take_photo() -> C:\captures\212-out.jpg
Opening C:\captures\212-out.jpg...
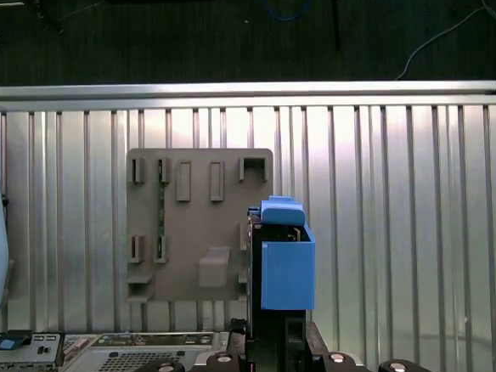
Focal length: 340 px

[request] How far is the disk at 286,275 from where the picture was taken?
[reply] The depth is 4.5 inches.
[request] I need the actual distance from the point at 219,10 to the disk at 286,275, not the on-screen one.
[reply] I'd say 56.3 inches.
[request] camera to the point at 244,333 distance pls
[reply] Roughly 4.9 inches.
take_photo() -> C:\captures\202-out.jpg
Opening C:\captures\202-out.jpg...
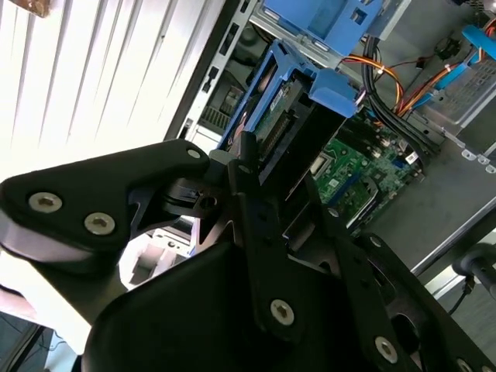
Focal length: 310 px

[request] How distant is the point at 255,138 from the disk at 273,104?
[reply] 0.9 inches
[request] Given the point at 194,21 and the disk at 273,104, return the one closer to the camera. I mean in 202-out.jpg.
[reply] That would be the disk at 273,104.
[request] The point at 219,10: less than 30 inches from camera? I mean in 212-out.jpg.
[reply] No
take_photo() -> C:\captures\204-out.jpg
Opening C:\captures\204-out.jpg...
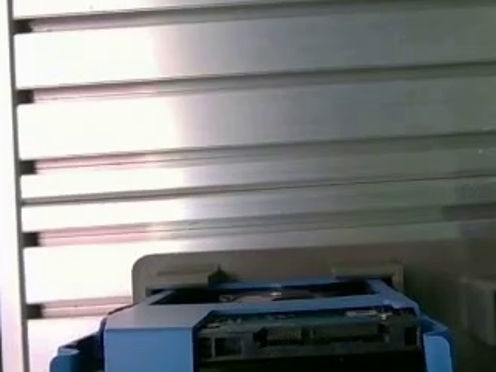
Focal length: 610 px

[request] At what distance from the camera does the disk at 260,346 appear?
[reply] I'd estimate 7.1 inches.
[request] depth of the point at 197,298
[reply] Estimated at 10.7 inches.
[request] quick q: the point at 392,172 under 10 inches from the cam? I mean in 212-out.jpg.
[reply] No
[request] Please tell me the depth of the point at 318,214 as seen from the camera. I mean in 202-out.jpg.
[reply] About 4.8 inches.
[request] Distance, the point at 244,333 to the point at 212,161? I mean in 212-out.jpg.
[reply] I get 14.2 inches.
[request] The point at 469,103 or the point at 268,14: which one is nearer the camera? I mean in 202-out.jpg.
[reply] The point at 268,14, by the look of it.
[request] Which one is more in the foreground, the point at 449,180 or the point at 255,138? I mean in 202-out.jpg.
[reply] The point at 255,138 is closer.
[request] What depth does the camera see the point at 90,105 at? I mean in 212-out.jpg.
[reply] 19.2 inches from the camera.
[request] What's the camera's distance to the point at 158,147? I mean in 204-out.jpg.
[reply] Approximately 13.5 inches.
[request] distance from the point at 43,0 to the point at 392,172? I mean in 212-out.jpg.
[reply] Around 58.9 inches.
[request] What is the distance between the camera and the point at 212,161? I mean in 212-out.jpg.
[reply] The camera is 18.5 inches from the point at 212,161.
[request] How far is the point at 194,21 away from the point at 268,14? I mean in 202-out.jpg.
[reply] It's about 7.5 inches.
